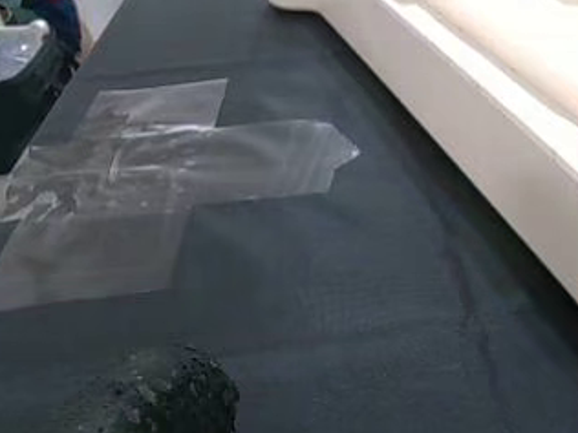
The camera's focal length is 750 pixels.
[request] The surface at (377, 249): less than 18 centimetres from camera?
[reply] Nope.
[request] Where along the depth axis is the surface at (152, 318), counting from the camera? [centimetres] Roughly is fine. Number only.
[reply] 28
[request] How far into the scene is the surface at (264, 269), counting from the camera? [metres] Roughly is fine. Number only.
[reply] 0.29
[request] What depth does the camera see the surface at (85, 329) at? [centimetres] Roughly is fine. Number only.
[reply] 28
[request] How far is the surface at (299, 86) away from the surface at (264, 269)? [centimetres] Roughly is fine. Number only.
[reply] 17
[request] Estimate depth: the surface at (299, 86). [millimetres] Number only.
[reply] 426
